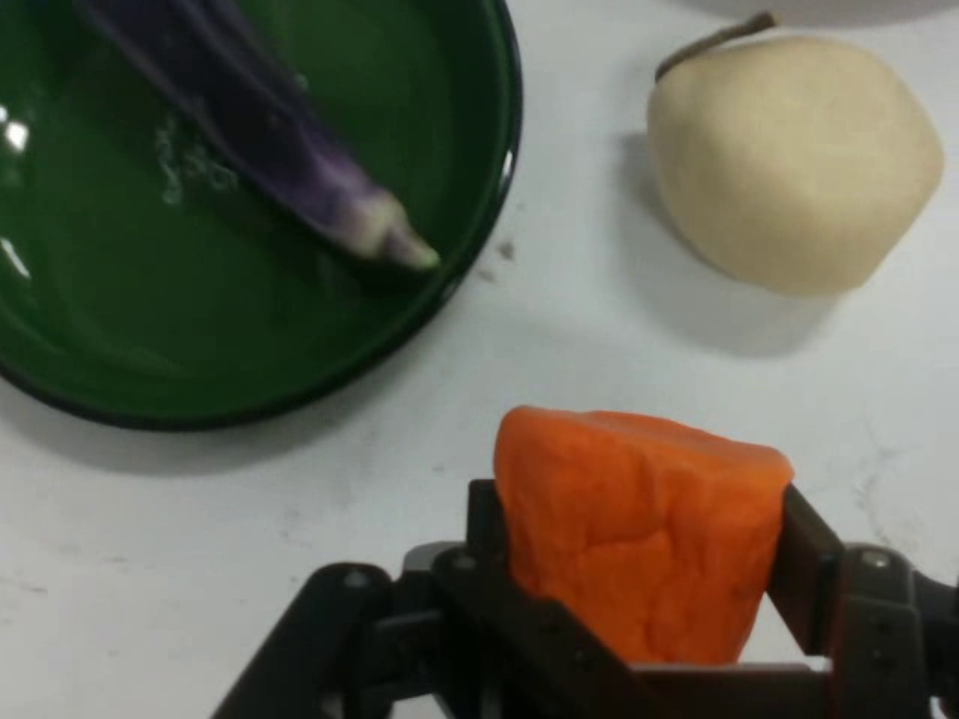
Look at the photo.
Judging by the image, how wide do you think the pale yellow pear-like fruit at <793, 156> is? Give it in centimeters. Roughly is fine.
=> 9 cm.
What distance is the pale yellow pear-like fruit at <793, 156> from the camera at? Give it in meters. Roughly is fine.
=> 0.26 m.
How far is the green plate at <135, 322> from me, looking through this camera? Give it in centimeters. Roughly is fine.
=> 33 cm.
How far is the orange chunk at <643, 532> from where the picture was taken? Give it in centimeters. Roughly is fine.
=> 16 cm.
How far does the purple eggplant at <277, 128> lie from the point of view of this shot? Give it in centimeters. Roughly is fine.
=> 31 cm.
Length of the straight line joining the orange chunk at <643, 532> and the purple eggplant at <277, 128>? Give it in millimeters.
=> 207 mm.
